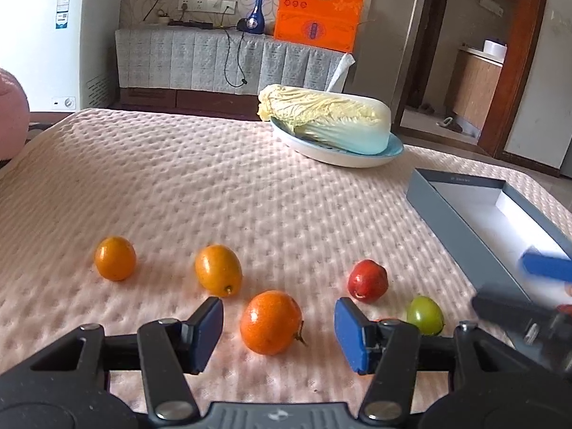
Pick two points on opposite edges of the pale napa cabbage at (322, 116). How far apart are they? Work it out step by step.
Physical span ≈ 19.6 cm
Endpoints: (259, 103), (390, 131)
Span in pixels = √((390 - 259)² + (131 - 103)²) = 134 px
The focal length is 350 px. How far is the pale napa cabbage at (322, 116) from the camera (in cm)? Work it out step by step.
Depth = focal length · physical span / span in pixels = 350 · 19.6 / 134 = 51.2 cm
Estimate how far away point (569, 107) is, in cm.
216.1
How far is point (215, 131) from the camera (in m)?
0.509
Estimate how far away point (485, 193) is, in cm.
44.6
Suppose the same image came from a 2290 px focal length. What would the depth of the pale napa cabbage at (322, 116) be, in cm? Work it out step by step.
Depth = focal length · physical span / span in pixels = 2290 · 19.6 / 134 = 335.0 cm
